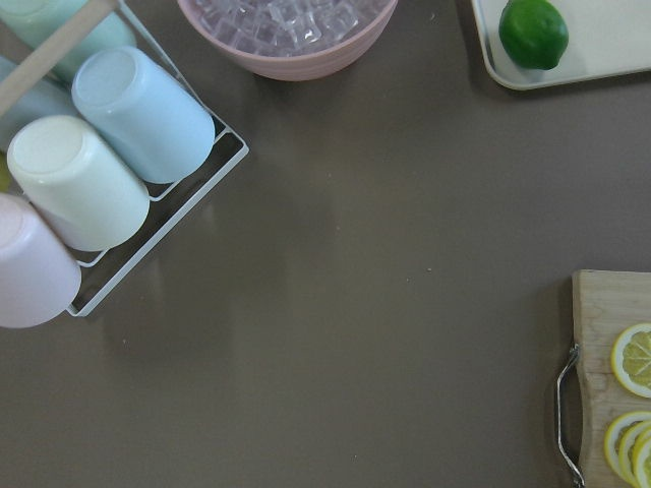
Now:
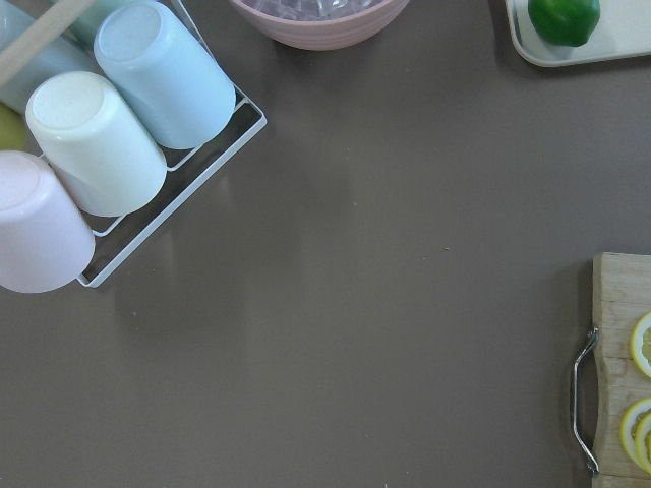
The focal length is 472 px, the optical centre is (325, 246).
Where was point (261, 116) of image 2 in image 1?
[243, 145]
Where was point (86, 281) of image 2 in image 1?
[76, 310]
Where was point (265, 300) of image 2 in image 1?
[252, 326]
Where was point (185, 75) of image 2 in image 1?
[163, 115]
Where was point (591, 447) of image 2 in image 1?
[576, 462]
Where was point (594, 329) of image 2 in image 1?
[575, 346]
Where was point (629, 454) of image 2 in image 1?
[613, 468]
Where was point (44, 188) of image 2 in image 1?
[27, 228]
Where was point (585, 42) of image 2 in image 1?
[555, 65]
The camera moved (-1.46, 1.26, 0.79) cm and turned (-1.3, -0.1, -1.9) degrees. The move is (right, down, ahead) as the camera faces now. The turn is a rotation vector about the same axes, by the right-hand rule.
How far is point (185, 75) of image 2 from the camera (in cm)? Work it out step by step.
Same point in image 1: (163, 115)
Lens distortion: small
Corrected for the turn = (163, 115) rotated by (1.3, 0.1, 1.9) degrees = (167, 98)
Parallax in y = 98 - 75 = 23 px
Pixels from centre = 98 - 246 = -148 px
Depth = (focal length * move down - pixels from centre * move ahead) / parallax = (472 * 1.26 - (-148) * 0.79) / 23 = (594.72 - (-116.92)) / 23 = 711.64 / 23 = 30.9 cm
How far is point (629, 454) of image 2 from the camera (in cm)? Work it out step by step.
Same point in image 1: (613, 468)
Lens distortion: small
Corrected for the turn = (613, 468) rotated by (1.3, 0.1, 1.9) degrees = (604, 465)
Parallax in x = 604 - 629 = -25 px
Pixels from centre = 604 - 325 = 279 px
Depth = (focal length * move right - pixels from centre * move ahead) / parallax = (472 * (-1.46) - 279 * 0.79) / (-25) = (-689.12 - 220.41) / (-25) = -909.53 / (-25) = 36.4 cm
